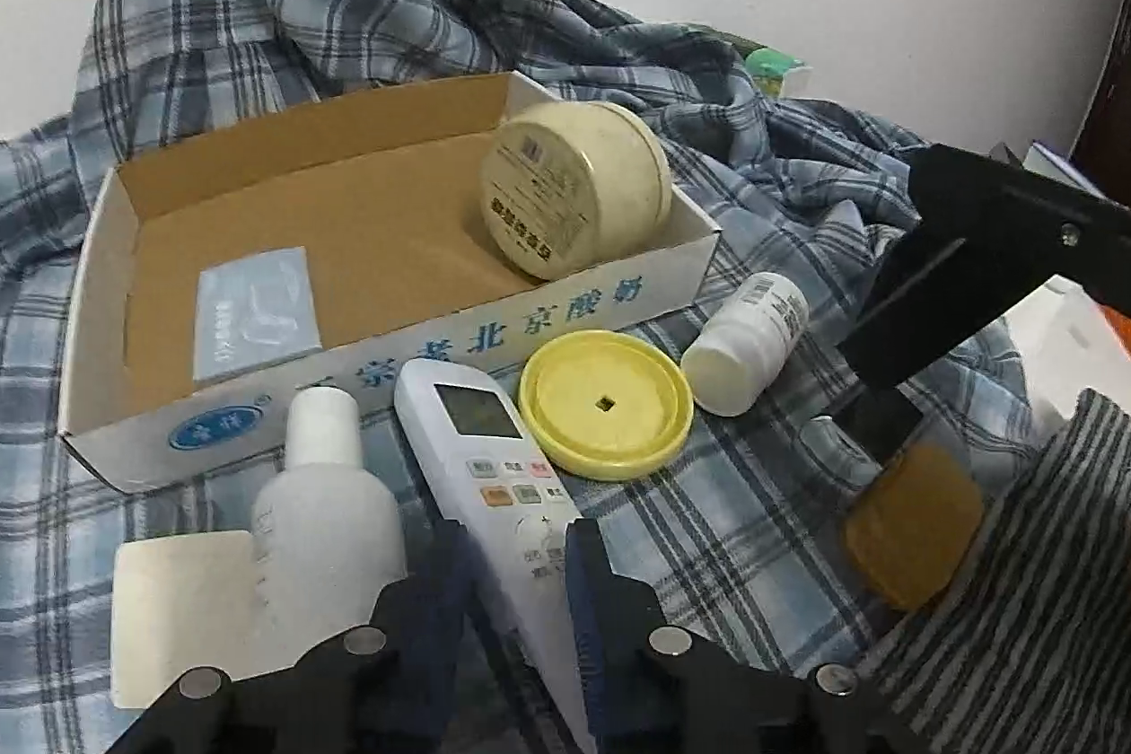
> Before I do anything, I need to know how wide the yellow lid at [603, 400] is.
56 mm
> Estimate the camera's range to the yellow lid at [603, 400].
178 mm
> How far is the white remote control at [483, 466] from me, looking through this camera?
139 mm
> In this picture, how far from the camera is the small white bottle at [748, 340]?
171 mm
